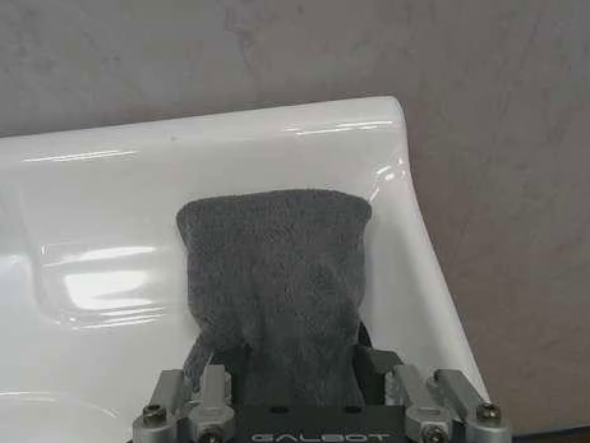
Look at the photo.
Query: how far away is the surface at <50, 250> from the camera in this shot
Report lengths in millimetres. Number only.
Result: 271
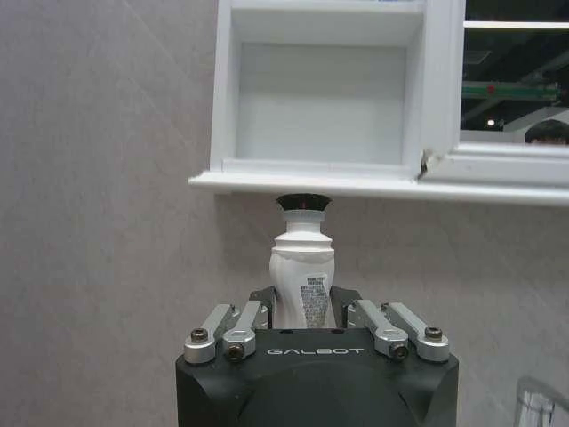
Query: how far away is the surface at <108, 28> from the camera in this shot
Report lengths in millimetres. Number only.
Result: 565
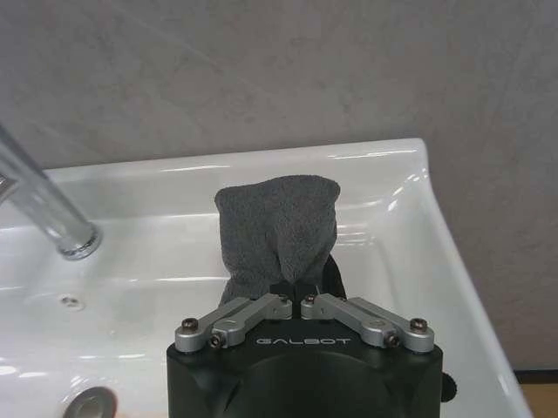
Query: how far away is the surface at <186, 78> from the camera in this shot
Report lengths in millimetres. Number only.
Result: 316
